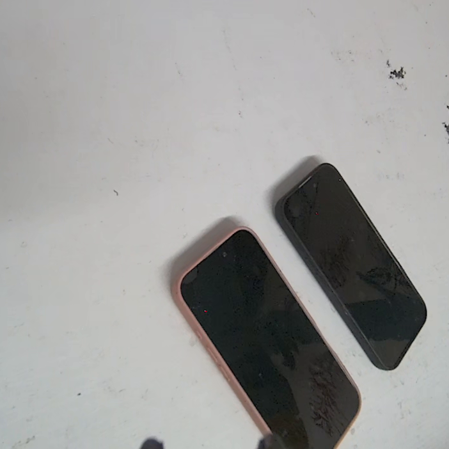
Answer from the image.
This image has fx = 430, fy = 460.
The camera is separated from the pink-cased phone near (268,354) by 28.4 cm.
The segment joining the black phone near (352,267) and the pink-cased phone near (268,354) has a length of 10.1 cm.
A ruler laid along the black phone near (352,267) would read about 14.9 cm.
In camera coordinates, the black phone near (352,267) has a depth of 33.8 cm.
